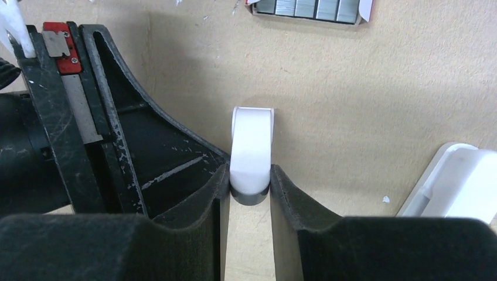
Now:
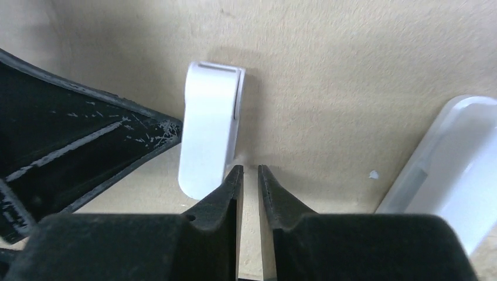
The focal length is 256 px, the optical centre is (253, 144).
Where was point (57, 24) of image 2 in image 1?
[147, 66]
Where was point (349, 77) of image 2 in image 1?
[370, 123]
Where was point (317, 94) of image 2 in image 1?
[347, 134]
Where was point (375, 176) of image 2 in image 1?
[387, 200]
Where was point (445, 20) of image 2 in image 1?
[438, 89]
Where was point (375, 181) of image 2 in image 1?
[387, 204]
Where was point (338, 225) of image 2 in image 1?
on the gripper
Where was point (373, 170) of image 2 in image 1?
[385, 195]
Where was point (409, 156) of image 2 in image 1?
[413, 185]
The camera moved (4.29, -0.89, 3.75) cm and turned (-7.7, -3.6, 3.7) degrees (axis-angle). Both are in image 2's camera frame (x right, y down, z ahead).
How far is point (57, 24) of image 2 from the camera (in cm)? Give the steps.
Match in image 1: (147, 66)
Lens distortion: small
Corrected for the turn = (147, 66) rotated by (7.7, 3.6, -3.7) degrees = (155, 36)
Disparity in x = 155 − 57 = 98 px
Pixels from centre = 155 − 253 = -98 px
Depth = (focal length × move right − pixels from centre × move ahead) ÷ disparity = (256 × 4.29 − (-98) × 3.75) ÷ 98 = (1098.24 − (-367.5)) ÷ 98 = 1465.74 ÷ 98 = 15.0 cm
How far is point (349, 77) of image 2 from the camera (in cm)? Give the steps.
Match in image 1: (370, 123)
Lens distortion: small
Corrected for the turn = (370, 123) rotated by (7.7, 3.6, -3.7) degrees = (390, 78)
Disparity in x = 390 − 349 = 41 px
Pixels from centre = 390 − 253 = 137 px
Depth = (focal length × move right − pixels from centre × move ahead) ÷ disparity = (256 × 4.29 − 137 × 3.75) ÷ 41 = (1098.24 − 513.75) ÷ 41 = 584.49 ÷ 41 = 14.3 cm
